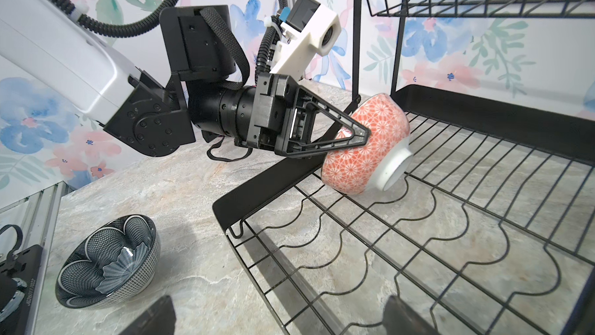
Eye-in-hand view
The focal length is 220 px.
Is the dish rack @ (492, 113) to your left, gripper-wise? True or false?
false
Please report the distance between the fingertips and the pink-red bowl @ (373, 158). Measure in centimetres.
around 17.0 centimetres
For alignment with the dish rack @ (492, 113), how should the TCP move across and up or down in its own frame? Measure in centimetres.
30.3 centimetres to the right, 2.7 centimetres up
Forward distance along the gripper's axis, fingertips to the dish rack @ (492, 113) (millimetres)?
around 268 millimetres
